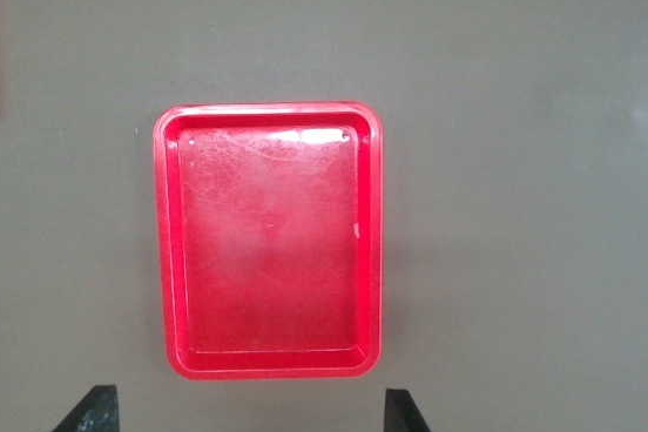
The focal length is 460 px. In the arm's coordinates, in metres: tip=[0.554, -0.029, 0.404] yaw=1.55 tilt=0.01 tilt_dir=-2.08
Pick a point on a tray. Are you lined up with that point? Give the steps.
Tray: at (268, 241)
Spot straight below the gripper: (277, 244)
Offset right in the picture ≈ -0.011 m
Offset up in the picture ≈ 0.005 m
Picture right, in the arm's axes = (cos(yaw), sin(yaw)) = (cos(1.55), sin(1.55)) = (0.021, 1.000)
Picture up, in the arm's axes = (-sin(yaw), cos(yaw)) = (-1.000, 0.021)
Move = offset right × picture right + offset up × picture up = -0.011 × (0.021, 1.000) + 0.005 × (-1.000, 0.021) = (-0.005, -0.011) m
New position = tip + move = (0.554, -0.029) + (-0.005, -0.011) = (0.549, -0.040) m
Length of the move = √((-0.005)² + (-0.011)²) = 0.012 m
Lined up (within 0.02 m)? 0.012 < 0.02, so yes
